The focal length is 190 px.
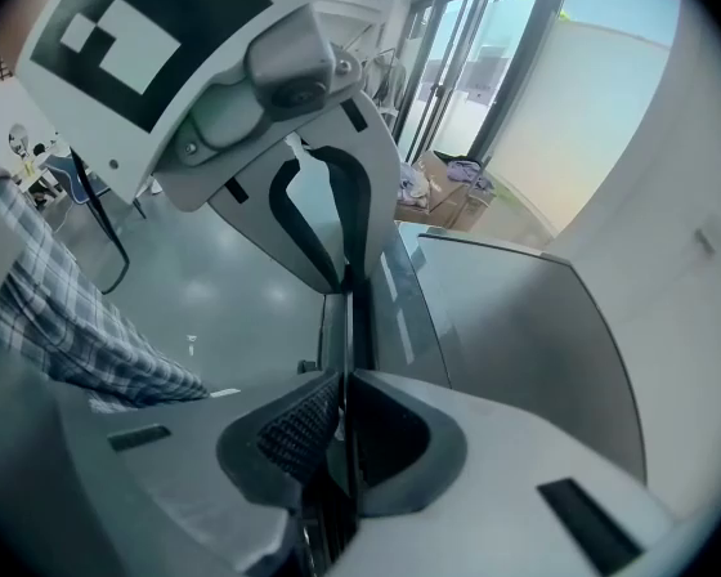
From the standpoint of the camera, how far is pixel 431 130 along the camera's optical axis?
1.560 meters

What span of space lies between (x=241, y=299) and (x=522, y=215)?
168.6cm

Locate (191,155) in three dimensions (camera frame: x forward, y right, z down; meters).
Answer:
(0.058, -0.075, -0.059)

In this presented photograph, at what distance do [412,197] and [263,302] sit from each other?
0.985 metres

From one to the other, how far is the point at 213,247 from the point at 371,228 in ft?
4.657

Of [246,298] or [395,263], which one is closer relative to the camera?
[395,263]

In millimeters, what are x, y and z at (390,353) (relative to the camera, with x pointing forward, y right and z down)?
(123, 20, 42)

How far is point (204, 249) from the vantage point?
3.527 feet

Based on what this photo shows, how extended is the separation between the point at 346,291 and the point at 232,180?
107 millimetres

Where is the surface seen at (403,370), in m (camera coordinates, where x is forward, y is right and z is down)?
(0.119, 0.028, 0.052)

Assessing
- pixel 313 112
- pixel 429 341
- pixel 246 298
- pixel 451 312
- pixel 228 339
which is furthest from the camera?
pixel 246 298

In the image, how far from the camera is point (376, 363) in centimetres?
12.7

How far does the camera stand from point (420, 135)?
1.741 meters

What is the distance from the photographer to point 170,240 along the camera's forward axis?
40.33 inches

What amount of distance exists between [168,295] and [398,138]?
9.950ft

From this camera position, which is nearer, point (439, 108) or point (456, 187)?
point (456, 187)

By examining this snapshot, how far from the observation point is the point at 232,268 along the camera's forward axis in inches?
42.08

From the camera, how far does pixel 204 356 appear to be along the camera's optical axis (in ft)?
2.585

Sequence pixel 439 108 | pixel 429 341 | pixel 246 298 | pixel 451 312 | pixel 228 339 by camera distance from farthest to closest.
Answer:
1. pixel 439 108
2. pixel 246 298
3. pixel 228 339
4. pixel 451 312
5. pixel 429 341

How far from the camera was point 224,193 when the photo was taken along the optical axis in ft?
0.271

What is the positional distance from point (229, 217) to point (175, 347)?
116.5 cm

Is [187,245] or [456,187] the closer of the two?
[456,187]

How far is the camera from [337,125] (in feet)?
0.262
